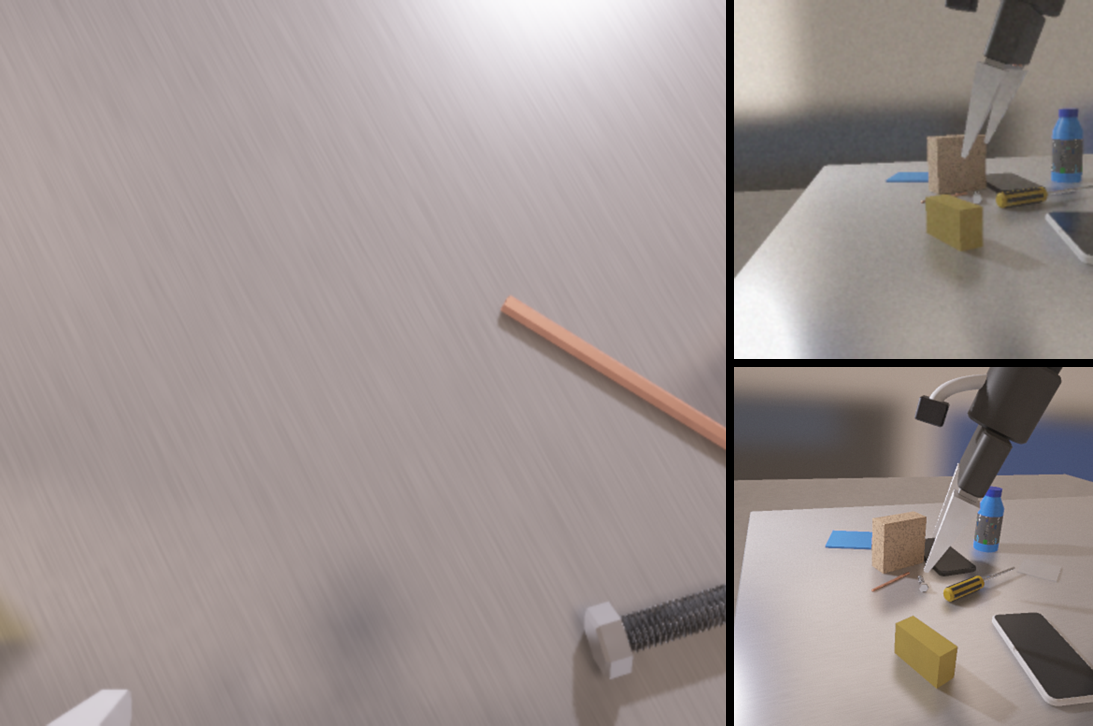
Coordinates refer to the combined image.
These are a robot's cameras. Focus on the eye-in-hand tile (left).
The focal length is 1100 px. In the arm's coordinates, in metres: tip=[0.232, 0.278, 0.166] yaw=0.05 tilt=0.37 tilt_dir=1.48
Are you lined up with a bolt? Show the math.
Bolt: at (663, 623)
Going straight down, the gripper lands at: (449, 676)
Gap right in the picture: about 0.042 m
Gap up in the picture: about 0.011 m
Picture right, in the arm's axes = (cos(yaw), sin(yaw)) = (cos(0.05), sin(0.05)) = (0.999, 0.050)
Picture up, in the arm's axes = (-sin(yaw), cos(yaw)) = (-0.050, 0.999)
Move = gap right * picture right + gap up * picture up = 0.042 * (0.999, 0.050) + 0.011 * (-0.050, 0.999) = (0.041, 0.013) m
New position = tip + move = (0.232, 0.278) + (0.041, 0.013) = (0.273, 0.291) m
Length of the move = sqrt(0.041^2 + 0.013^2) = 0.043 m
Lined up (within 0.02 m)? 0.043 >= 0.02, so no
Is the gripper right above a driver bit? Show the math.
Driver bit: at (666, 401)
Going straight down, the gripper lands at: (449, 676)
Gap right in the picture: about 0.046 m
Gap up in the picture: about 0.057 m
Picture right, in the arm's axes = (cos(yaw), sin(yaw)) = (cos(0.05), sin(0.05)) = (0.999, 0.050)
Picture up, in the arm's axes = (-sin(yaw), cos(yaw)) = (-0.050, 0.999)
Move = gap right * picture right + gap up * picture up = 0.046 * (0.999, 0.050) + 0.057 * (-0.050, 0.999) = (0.043, 0.059) m
New position = tip + move = (0.232, 0.278) + (0.043, 0.059) = (0.275, 0.337) m
Length of the move = sqrt(0.043^2 + 0.059^2) = 0.073 m
Lined up (within 0.02 m)? 0.073 >= 0.02, so no
